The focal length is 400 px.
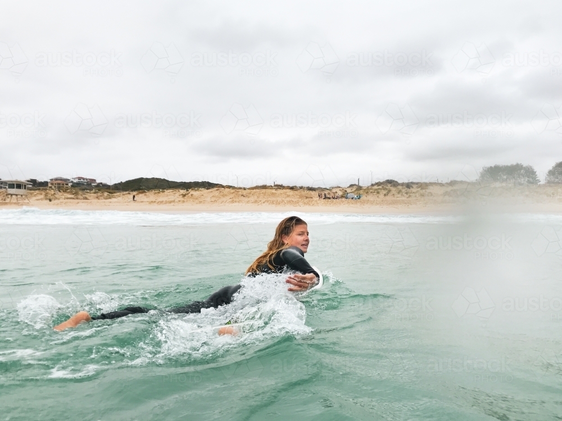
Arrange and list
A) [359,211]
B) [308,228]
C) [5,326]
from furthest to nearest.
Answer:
[359,211], [308,228], [5,326]

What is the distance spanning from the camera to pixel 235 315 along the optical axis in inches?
203

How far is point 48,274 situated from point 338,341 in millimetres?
6979

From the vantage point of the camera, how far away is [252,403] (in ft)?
10.1

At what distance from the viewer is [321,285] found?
16.7 ft

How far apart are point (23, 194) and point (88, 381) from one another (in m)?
42.3

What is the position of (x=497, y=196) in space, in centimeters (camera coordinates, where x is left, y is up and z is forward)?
(-277, 18, 511)

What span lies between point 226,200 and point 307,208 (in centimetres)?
848

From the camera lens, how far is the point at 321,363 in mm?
3828

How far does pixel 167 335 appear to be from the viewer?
457cm

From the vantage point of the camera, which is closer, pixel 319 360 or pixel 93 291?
pixel 319 360

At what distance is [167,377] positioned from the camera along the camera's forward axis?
11.6 ft

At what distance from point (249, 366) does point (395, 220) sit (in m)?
21.3

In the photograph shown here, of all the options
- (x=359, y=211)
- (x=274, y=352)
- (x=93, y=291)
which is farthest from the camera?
(x=359, y=211)

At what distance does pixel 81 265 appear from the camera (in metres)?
9.56

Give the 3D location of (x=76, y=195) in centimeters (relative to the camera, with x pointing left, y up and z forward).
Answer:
(1948, 147, 3800)

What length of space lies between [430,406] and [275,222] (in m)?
20.5

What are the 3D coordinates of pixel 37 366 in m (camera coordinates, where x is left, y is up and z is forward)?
(2.29, -1.47, 3.75)

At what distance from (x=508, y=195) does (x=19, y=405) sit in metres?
6.58

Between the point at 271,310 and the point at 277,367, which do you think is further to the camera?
the point at 271,310

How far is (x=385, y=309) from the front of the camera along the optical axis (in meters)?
5.83

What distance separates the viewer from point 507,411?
292cm

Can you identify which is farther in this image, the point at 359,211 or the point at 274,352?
the point at 359,211
